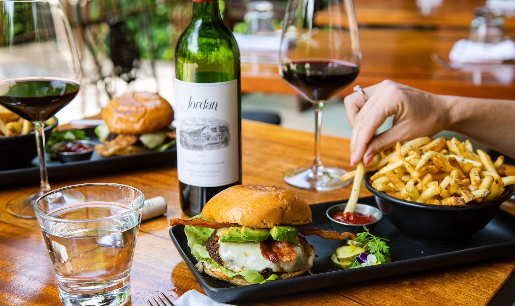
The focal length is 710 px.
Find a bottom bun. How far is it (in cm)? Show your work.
Location: (282, 275)
Endpoints: (199, 271), (313, 260)
Size in pixels = sqrt((313 - 199)**2 + (271 - 260)**2) = 115 px
Physical size ~ 11.2 cm
Depth = focal length * physical size / size in pixels = 710 * 11.2 / 115 = 69.1 cm
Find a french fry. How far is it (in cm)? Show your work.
Location: (355, 188)
Endpoints: (349, 211), (362, 161)
Size in pixels = sqrt((362 - 349)**2 + (211 - 161)**2) = 52 px
Physical size ~ 6.0 cm
Depth = focal length * physical size / size in pixels = 710 * 6.0 / 52 = 81.9 cm
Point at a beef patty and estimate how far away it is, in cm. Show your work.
Location: (216, 255)
Endpoints: (205, 242), (279, 274)
Size in pixels = sqrt((279 - 205)**2 + (274 - 242)**2) = 81 px
Physical size ~ 8.0 cm
Depth = focal length * physical size / size in pixels = 710 * 8.0 / 81 = 70.1 cm
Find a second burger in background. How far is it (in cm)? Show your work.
Location: (136, 125)
Endpoints: (98, 136), (173, 113)
Size in pixels = sqrt((173 - 98)**2 + (136 - 113)**2) = 78 px
Physical size ~ 11.4 cm
Depth = focal length * physical size / size in pixels = 710 * 11.4 / 78 = 103.8 cm
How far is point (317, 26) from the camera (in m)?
0.978
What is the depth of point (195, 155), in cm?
79.1
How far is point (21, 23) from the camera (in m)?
0.804
